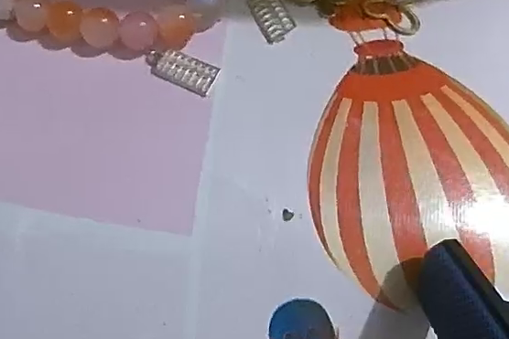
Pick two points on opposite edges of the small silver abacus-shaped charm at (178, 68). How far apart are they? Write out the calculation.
Actual size ≈ 1.8 cm
Opposite edges: (149, 56), (213, 83)
Size in pixels = sqrt((213 - 149)^2 + (83 - 56)^2) = 69 px
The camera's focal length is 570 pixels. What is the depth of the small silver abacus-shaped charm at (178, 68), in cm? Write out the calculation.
Depth = focal length * actual size / size in pixels = 570 * 1.8 / 69 = 14.9 cm
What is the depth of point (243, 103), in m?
0.139
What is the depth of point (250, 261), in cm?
12.1
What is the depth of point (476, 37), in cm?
14.7
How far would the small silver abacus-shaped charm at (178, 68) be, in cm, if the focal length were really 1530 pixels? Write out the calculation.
Depth = focal length * actual size / size in pixels = 1530 * 1.8 / 69 = 39.9 cm
